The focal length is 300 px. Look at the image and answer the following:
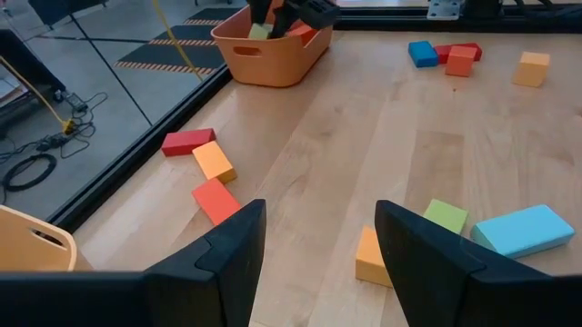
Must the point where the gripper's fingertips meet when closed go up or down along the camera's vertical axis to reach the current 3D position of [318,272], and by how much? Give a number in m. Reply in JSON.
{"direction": "down", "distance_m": 0.064}

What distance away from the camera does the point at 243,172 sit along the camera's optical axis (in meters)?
0.326

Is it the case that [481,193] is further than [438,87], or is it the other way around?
[438,87]

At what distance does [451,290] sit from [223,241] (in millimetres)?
53

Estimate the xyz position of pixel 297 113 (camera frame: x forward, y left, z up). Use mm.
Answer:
(393, -6, 71)

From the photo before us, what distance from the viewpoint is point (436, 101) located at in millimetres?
369

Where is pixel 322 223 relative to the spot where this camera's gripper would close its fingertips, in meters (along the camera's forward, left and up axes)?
(0.154, -0.016, -0.033)

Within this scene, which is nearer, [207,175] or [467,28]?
[207,175]

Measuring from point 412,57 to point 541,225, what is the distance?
0.311 m

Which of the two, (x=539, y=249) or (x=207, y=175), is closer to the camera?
(x=539, y=249)

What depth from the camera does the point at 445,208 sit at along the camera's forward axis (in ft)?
0.787

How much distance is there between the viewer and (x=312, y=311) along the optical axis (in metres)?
0.211

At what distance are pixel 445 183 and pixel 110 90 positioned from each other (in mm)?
2830

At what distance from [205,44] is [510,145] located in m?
3.007

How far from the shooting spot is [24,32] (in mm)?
3439

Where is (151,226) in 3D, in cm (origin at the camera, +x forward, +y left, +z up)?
(28.7, 13.9, -5.9)

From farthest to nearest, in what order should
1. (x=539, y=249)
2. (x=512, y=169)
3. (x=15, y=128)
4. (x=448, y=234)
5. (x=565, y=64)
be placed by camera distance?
(x=15, y=128) → (x=565, y=64) → (x=512, y=169) → (x=539, y=249) → (x=448, y=234)

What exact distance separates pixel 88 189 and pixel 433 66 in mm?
471

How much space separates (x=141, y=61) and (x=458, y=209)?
318.0 cm

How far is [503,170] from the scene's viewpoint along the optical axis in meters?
0.277

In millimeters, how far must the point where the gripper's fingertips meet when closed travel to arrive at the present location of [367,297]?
136

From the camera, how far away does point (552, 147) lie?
0.948 feet

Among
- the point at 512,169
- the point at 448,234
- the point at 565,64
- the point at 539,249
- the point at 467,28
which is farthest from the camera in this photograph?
the point at 467,28

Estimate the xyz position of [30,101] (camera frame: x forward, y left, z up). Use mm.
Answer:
(2277, 2051, 506)

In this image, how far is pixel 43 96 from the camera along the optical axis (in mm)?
2284

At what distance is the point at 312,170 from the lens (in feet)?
1.024

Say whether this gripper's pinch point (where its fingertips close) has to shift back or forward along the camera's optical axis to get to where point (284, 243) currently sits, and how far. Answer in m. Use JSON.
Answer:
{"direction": "forward", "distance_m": 0.145}
